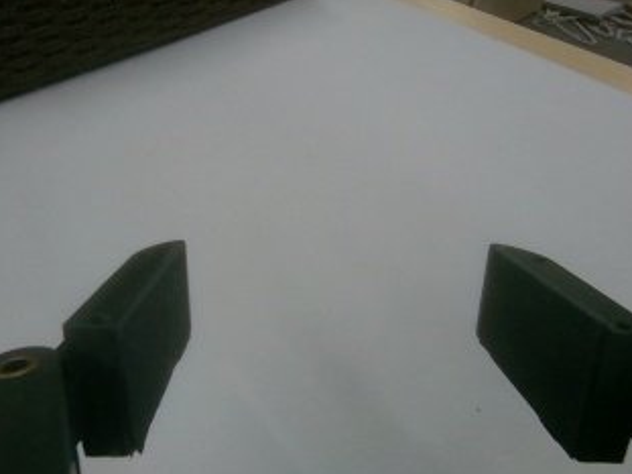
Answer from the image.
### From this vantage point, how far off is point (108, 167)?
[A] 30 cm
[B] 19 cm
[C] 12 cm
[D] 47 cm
A

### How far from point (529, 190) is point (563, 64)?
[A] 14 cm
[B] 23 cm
B

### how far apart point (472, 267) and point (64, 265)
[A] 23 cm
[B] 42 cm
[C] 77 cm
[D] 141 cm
A

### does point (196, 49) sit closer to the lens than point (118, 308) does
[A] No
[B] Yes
A

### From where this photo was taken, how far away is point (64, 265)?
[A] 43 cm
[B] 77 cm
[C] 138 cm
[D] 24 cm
D

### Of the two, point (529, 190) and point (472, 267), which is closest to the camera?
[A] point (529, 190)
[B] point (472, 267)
B

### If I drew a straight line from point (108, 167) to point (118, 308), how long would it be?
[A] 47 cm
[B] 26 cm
B

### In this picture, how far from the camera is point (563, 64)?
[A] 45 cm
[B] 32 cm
A

